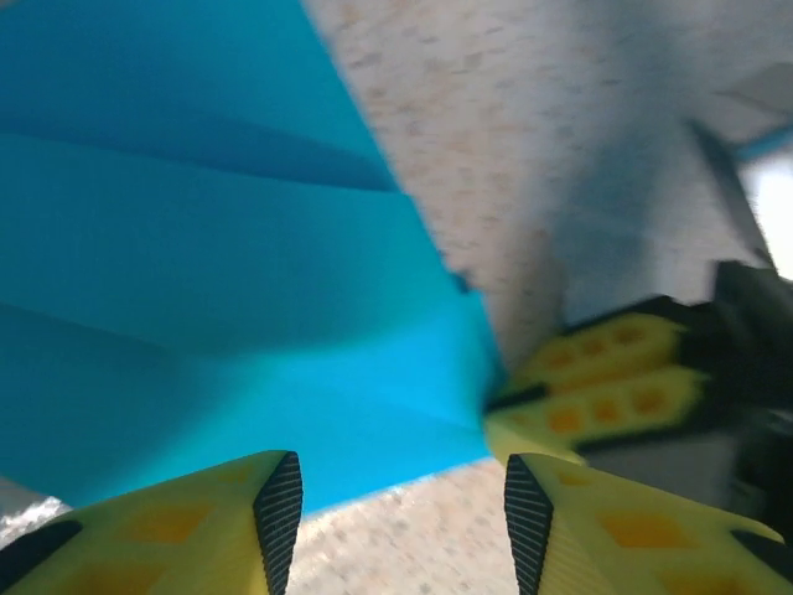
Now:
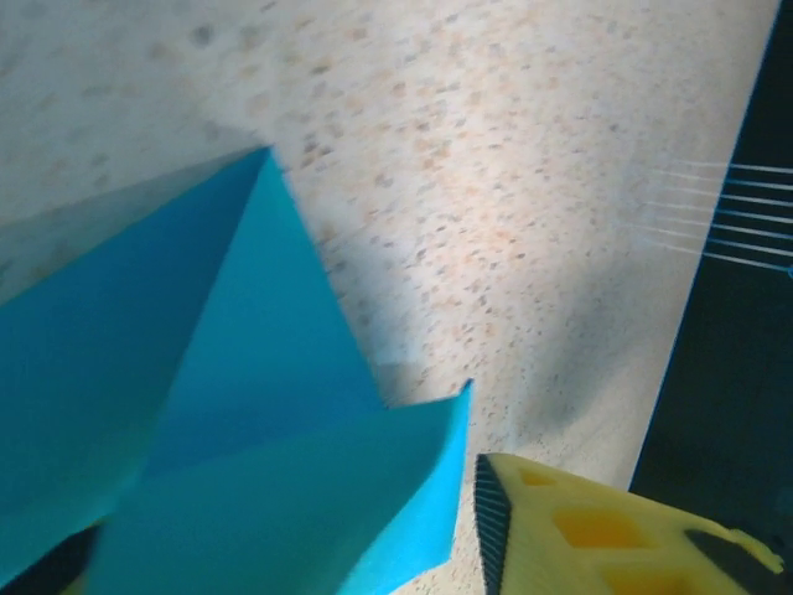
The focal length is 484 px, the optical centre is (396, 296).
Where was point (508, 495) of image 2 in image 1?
on the gripper
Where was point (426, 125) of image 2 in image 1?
out of view
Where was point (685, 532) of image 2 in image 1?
on the gripper
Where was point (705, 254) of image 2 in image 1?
out of view
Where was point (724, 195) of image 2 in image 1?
out of view
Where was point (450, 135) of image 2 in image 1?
out of view
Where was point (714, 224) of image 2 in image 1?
out of view
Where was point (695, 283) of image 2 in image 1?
out of view
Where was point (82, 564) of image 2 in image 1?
on the gripper
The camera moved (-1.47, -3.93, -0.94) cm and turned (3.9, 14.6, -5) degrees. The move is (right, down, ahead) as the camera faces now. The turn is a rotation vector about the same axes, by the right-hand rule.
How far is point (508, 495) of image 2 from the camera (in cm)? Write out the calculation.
Match in image 1: it moves with the camera, so can't triangulate
Depth by eye ≈ 7.4 cm
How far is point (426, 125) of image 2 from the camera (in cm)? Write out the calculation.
Match in image 1: out of view, so can't triangulate
Depth by eye ≈ 12.4 cm
